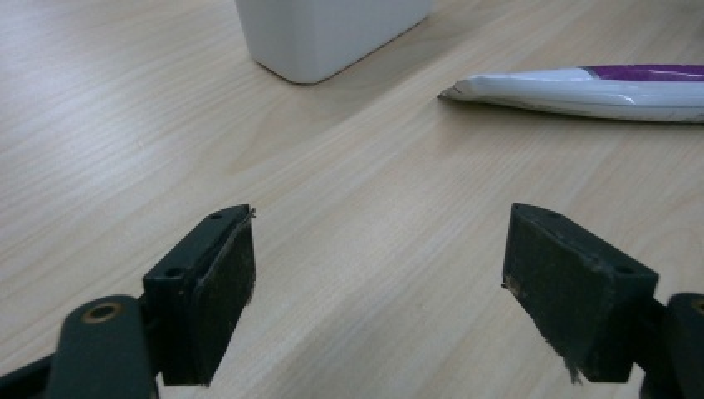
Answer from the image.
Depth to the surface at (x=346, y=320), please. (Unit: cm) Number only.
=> 14.4
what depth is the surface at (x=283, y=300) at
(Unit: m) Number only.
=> 0.149
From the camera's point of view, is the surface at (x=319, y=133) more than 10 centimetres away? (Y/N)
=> Y
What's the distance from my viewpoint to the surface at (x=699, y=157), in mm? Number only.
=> 201
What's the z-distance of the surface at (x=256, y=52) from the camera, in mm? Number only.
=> 237
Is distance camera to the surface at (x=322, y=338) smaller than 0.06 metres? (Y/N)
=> N
